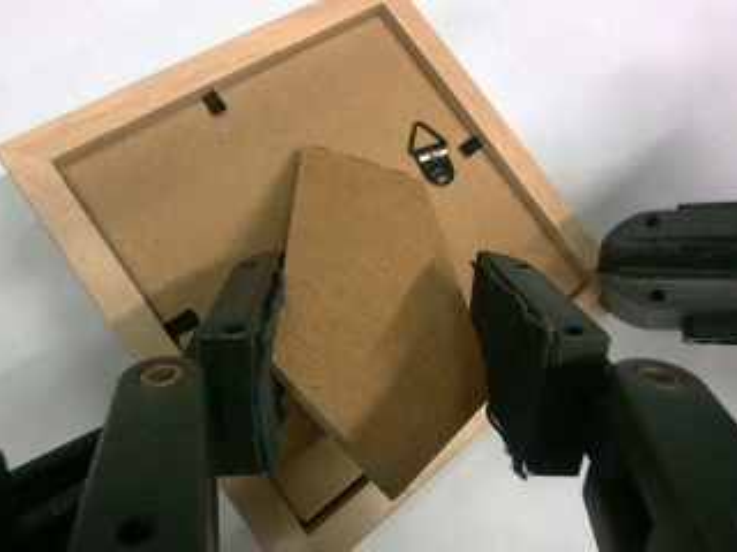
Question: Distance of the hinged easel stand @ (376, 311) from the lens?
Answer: 8.9 cm.

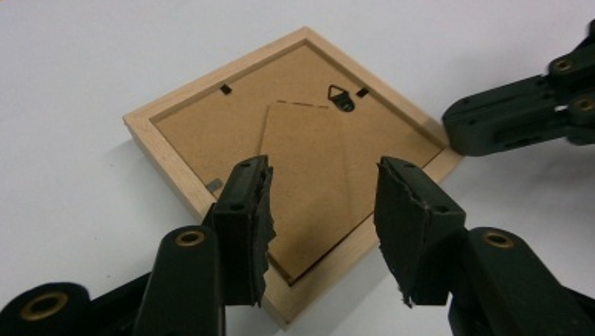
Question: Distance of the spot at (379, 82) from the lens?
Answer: 18.3 cm.

